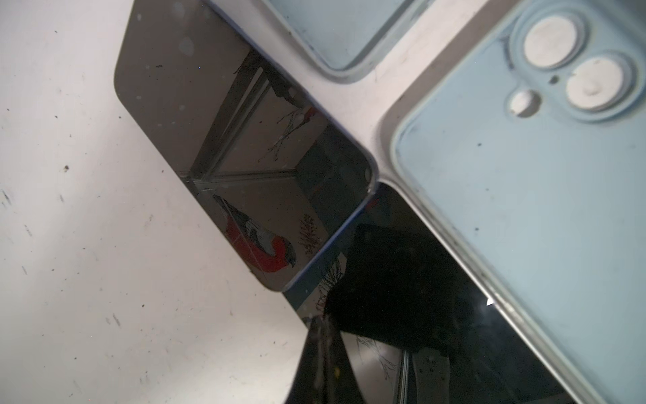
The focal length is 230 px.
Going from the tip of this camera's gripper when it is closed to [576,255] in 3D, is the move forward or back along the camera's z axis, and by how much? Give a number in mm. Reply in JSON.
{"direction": "back", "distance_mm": 20}

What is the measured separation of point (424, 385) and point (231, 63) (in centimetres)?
15.3

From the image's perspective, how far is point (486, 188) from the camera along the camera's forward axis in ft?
0.26

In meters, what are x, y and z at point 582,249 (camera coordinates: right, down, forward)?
(0.084, 0.016, 0.073)

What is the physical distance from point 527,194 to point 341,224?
0.06 metres

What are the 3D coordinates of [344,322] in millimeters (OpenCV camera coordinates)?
(10, 50, 96)

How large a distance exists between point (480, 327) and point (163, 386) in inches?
7.90

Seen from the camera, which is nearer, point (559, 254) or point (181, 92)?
point (559, 254)

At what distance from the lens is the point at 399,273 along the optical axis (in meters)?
0.09

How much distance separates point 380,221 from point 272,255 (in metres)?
0.05

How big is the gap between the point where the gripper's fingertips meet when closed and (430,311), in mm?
44

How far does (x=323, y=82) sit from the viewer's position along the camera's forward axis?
9.7cm

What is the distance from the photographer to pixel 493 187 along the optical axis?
7.9cm

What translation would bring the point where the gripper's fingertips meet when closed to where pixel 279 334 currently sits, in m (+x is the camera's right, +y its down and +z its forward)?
(-0.022, 0.017, 0.026)

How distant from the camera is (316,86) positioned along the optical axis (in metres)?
0.10

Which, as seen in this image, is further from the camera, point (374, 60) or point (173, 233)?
point (173, 233)

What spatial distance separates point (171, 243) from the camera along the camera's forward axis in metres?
0.14

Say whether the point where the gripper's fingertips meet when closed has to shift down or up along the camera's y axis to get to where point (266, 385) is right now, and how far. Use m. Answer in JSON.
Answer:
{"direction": "down", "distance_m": 0.048}

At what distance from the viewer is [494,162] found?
0.257ft

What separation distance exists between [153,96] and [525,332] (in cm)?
19.5

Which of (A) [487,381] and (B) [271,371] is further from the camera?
(B) [271,371]

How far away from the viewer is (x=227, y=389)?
0.14 m

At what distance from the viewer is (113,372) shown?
0.577ft

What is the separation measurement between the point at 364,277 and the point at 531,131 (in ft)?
0.24

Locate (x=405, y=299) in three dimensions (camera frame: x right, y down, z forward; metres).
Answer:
(0.032, 0.037, 0.087)
